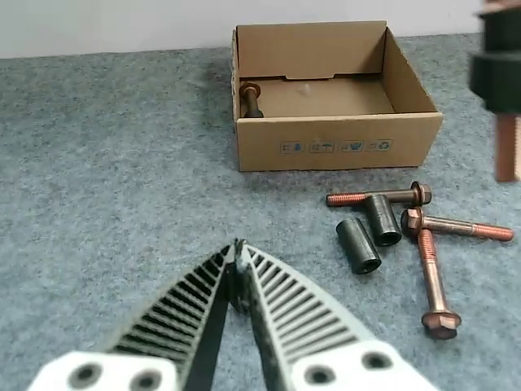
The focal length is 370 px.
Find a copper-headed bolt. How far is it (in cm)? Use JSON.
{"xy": [417, 195], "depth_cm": 26.9}
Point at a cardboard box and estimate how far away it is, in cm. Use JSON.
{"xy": [344, 103], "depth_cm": 36.1}
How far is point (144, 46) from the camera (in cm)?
43.2
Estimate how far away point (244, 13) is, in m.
0.419
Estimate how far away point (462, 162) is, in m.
0.310
